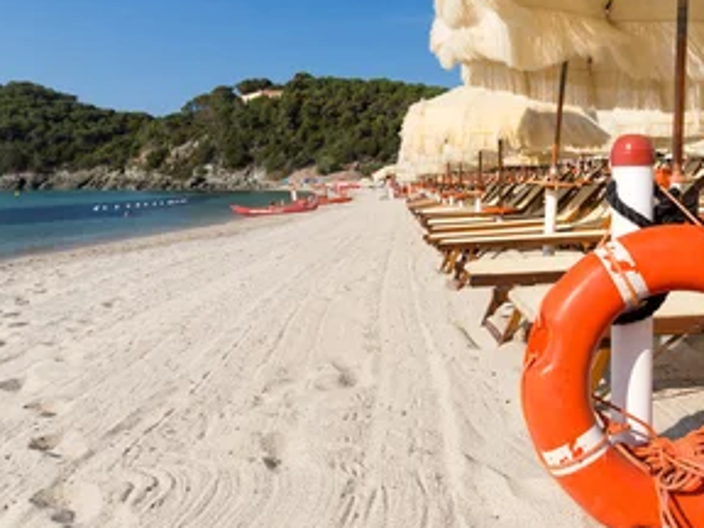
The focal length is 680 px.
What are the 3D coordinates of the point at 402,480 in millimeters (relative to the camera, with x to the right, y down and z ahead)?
(157, 625, 2047)

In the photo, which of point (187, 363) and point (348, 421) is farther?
point (187, 363)

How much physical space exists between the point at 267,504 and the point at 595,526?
874mm

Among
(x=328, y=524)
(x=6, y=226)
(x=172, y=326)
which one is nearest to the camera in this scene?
(x=328, y=524)

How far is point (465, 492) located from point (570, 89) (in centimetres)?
452

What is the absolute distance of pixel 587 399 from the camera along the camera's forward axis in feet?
5.03

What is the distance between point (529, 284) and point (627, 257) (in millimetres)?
1650

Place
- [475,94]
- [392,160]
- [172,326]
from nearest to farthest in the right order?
[172,326] → [475,94] → [392,160]

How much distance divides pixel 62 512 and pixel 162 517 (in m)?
0.30

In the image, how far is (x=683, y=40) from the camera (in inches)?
117

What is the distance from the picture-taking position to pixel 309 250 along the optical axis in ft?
32.5

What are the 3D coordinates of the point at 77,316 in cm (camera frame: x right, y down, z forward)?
(-198, 36, 535)

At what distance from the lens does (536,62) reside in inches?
159

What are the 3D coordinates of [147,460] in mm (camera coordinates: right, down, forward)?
(-643, 626, 2373)

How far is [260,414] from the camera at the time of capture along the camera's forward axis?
9.02ft

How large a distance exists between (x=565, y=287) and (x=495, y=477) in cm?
69

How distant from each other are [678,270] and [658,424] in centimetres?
94

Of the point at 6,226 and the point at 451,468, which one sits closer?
the point at 451,468

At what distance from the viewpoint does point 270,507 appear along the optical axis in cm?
196

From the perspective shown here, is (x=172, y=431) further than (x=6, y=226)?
No

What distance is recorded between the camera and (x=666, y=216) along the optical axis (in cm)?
175

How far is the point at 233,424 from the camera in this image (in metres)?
2.67

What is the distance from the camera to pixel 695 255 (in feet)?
4.94
